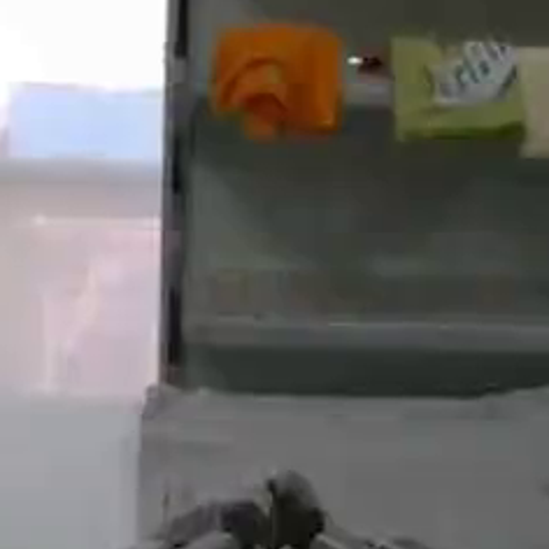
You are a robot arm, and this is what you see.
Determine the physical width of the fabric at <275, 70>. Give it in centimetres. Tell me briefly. roughly 18.2 cm
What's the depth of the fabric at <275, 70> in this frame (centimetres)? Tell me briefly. Somewhere near 106.5 cm.
